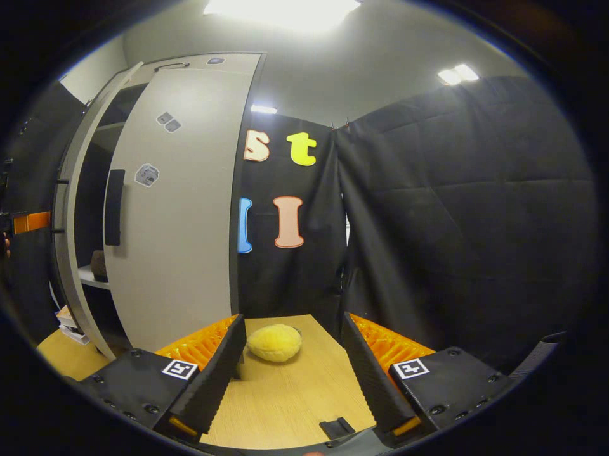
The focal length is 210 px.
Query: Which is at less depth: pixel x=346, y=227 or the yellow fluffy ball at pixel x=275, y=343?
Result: yellow fluffy ball at pixel x=275, y=343
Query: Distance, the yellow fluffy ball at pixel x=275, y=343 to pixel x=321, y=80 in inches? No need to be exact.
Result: 74
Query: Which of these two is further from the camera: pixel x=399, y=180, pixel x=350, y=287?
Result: pixel x=350, y=287
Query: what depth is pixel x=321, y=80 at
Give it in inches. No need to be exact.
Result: 46
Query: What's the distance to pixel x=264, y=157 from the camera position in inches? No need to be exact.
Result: 43
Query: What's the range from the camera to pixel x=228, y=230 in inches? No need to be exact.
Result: 15
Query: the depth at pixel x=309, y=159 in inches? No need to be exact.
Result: 47
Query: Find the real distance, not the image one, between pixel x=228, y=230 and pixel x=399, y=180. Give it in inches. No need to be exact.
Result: 30
